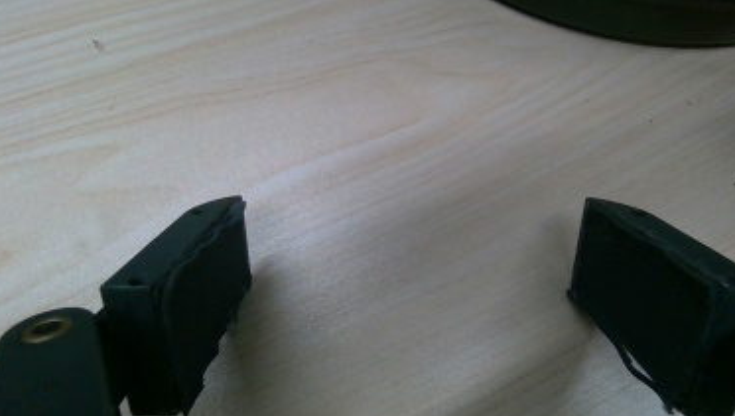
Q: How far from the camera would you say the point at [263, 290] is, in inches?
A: 4.1 inches.
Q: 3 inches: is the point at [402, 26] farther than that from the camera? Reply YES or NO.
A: YES.
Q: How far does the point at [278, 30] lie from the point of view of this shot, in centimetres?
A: 14.7 centimetres.
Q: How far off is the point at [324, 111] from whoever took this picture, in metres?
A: 0.131 metres.
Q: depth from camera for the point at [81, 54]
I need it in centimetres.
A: 14.4 centimetres.
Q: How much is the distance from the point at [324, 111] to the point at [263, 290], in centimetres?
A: 5.7 centimetres.
